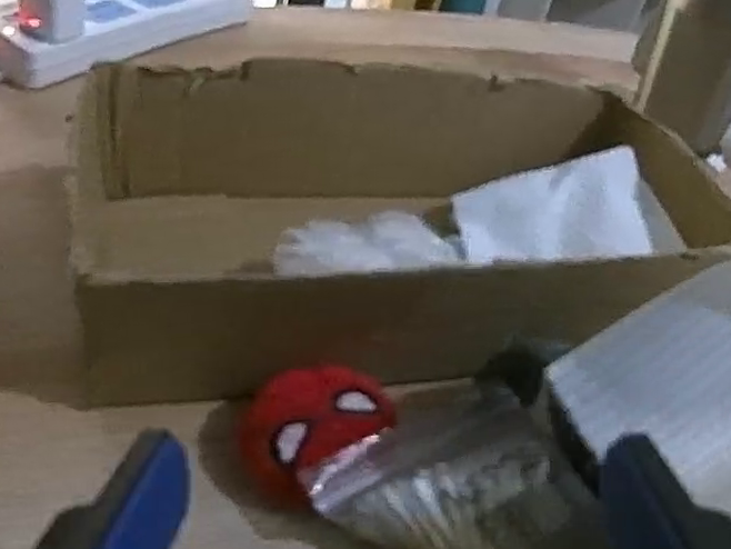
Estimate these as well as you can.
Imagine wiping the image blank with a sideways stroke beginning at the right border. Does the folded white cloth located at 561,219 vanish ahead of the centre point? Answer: yes
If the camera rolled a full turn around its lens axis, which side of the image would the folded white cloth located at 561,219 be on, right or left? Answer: right
